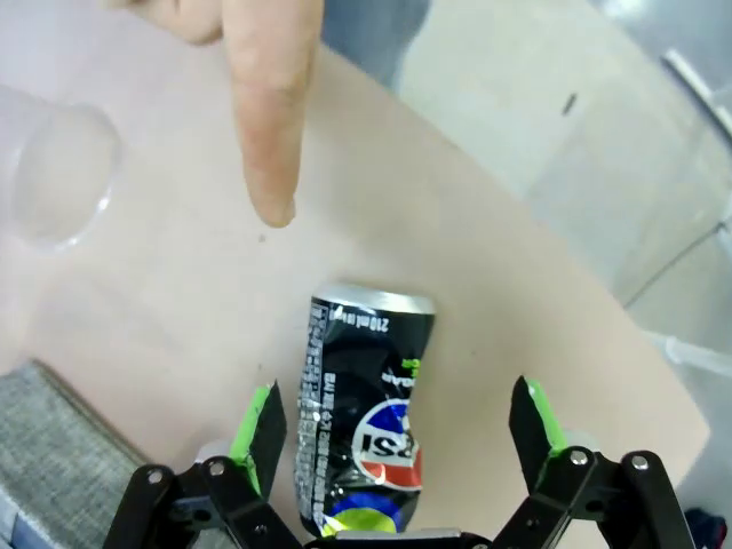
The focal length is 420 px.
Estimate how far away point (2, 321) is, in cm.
19.5
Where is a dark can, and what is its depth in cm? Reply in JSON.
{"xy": [367, 412], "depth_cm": 15.1}
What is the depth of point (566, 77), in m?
1.060
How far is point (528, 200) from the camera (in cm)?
107.8
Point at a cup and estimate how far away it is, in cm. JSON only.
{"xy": [56, 172], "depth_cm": 19.2}
